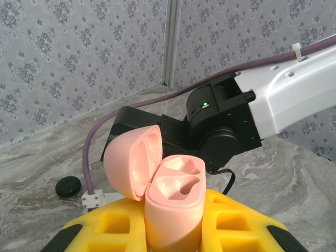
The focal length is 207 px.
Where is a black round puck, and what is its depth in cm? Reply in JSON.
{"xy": [68, 186], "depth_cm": 42.5}
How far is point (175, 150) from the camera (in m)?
0.194
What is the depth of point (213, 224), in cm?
6.4
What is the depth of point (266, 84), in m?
0.181
